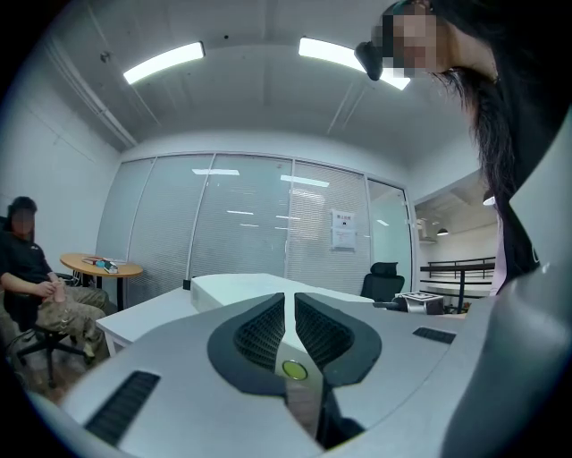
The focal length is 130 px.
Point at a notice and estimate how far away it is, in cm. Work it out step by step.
Pixel: (343, 233)
Endpoints: (344, 211), (344, 249)
Size in pixels = 249 - 211 = 38 px
True size ~ 46.0 cm
Distance = focal length * true size / size in pixels = 130 * 46.0 / 38 = 157.4 cm
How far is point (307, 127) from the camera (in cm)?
178.1
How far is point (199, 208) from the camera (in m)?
1.396
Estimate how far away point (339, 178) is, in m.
1.681
